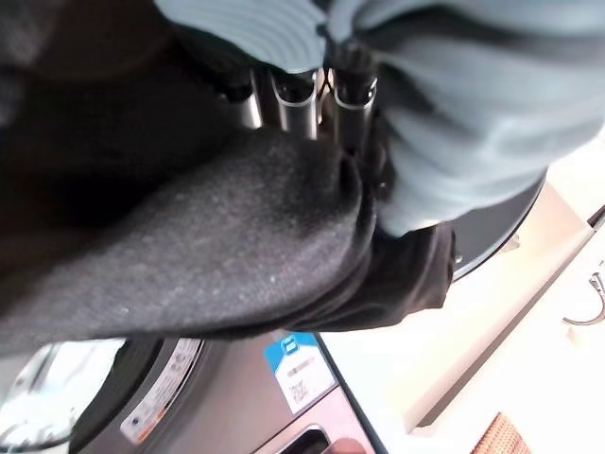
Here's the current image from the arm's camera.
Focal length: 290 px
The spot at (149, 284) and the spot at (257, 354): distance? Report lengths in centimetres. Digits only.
24.3

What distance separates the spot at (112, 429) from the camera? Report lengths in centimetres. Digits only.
27.6

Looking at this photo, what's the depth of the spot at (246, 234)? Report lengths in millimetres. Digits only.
78

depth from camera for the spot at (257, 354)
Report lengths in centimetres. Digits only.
29.7

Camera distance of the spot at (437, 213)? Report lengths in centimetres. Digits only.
8.3

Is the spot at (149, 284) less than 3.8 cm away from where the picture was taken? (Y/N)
N

